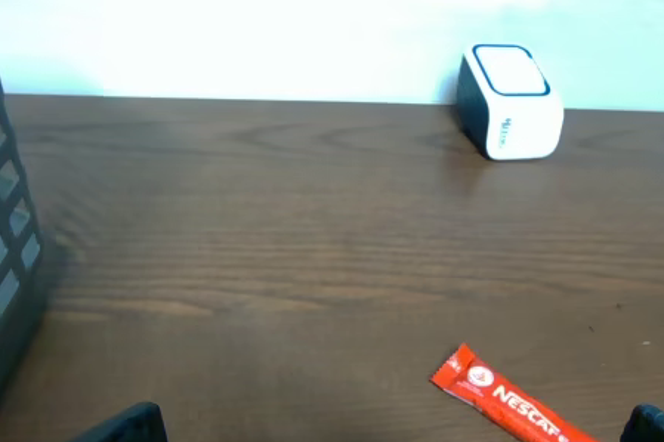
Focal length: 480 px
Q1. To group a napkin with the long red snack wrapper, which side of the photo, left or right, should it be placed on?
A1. Right.

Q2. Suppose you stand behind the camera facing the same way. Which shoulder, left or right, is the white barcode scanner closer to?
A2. Right.

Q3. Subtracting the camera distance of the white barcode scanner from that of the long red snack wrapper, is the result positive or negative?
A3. Negative.

